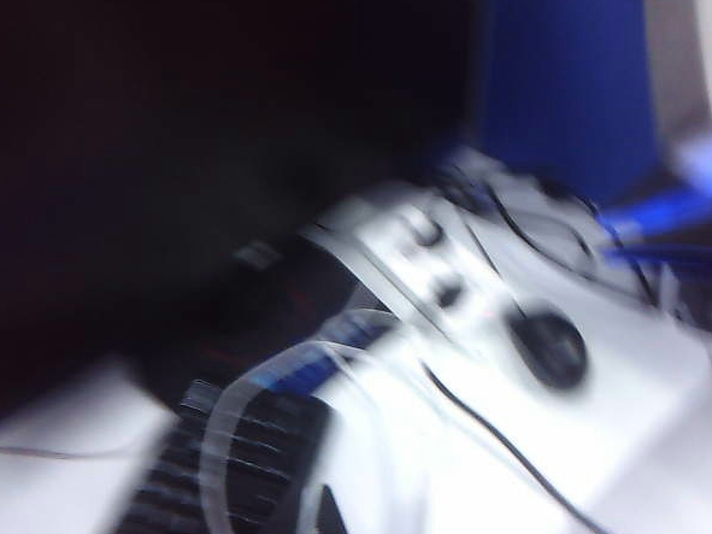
what is distance of point [322, 242] to the camera
Tell me briefly.
Depth: 68.9 cm.
From this vantage point, how far off is point [9, 499]? Tell me briefly.
Around 49.3 cm.
How far back from the lens is point [74, 446]? Tell me briefly.
52.3 cm from the camera.
How far is point [689, 33] from where the picture was taken? Tell me briefly.
About 13.4 cm.
Who is nearer to the camera, point [166, 352] or point [451, 174]? Tell me briefly.
Point [166, 352], I think.
